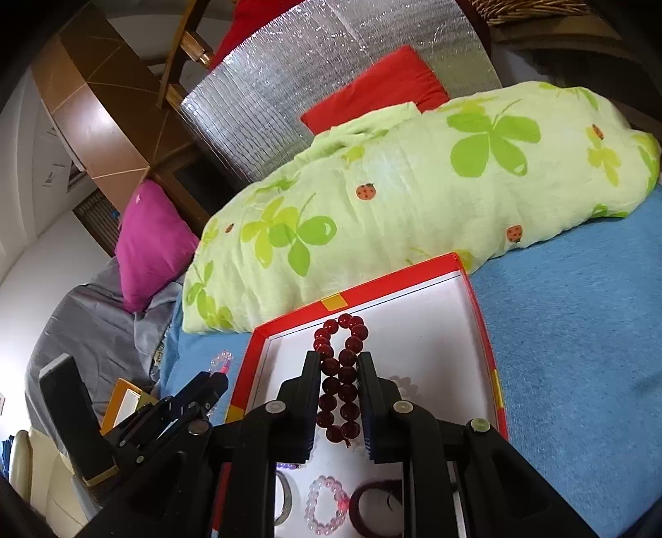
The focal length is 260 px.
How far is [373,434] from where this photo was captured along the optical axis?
0.220 feet

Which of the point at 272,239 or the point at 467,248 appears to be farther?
the point at 272,239

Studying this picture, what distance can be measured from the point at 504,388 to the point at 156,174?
1002 millimetres

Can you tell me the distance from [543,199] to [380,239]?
0.529 ft

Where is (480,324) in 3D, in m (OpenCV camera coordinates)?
(0.107, 0.024, 0.166)

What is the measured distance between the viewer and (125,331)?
1.985ft

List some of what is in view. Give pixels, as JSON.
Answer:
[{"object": "pale pink beaded bracelet", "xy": [327, 503]}, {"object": "dark red beaded bracelet", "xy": [341, 373]}]

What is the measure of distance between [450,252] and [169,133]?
1062 mm

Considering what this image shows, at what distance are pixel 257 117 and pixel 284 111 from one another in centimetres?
9.7

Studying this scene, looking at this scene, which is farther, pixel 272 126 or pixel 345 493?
pixel 272 126

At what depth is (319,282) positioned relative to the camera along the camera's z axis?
0.286 m

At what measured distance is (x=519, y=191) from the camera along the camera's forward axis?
6.29 inches

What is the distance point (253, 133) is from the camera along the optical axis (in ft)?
2.390

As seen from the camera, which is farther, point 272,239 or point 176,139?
point 176,139

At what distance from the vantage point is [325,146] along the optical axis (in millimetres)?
523

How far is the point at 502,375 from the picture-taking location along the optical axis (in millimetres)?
150

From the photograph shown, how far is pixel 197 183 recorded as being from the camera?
78.4 cm

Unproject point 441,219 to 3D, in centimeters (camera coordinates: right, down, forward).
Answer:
(9.2, -6.3, 20.2)
